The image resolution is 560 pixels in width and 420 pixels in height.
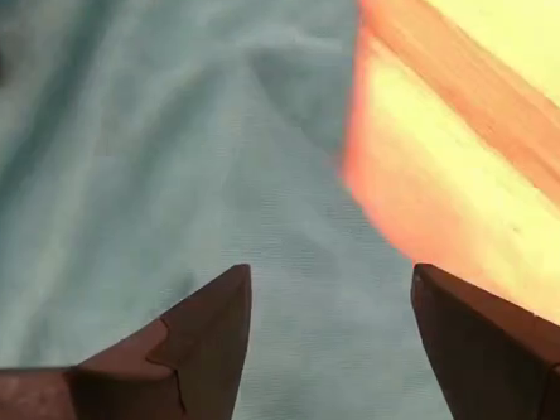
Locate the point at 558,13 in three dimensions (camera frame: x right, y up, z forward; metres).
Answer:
(0.118, 0.084, 0.167)

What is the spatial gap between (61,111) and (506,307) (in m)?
0.22

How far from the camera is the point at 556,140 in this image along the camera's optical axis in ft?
0.52

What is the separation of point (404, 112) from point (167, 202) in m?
0.11

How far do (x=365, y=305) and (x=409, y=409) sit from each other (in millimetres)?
42

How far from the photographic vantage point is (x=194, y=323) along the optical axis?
7.1cm

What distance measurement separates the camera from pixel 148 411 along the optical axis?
0.156 feet

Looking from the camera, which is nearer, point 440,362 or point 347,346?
point 440,362

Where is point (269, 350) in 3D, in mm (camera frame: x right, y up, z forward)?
(-4, -58, 169)

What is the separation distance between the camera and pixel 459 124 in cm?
16.8

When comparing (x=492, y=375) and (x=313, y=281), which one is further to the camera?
(x=313, y=281)

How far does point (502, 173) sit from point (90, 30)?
216 millimetres

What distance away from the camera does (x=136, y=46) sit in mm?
214

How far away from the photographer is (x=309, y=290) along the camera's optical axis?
170 mm

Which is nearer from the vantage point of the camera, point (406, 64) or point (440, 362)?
point (440, 362)

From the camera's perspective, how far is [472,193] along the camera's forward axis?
162 mm

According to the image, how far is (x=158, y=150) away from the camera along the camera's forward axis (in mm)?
199

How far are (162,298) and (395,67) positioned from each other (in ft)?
0.48

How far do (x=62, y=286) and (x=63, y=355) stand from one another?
31 millimetres

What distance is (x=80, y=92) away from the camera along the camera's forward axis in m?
0.22

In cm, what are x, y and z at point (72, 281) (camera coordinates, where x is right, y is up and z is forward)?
(-9.8, -3.4, 19.6)
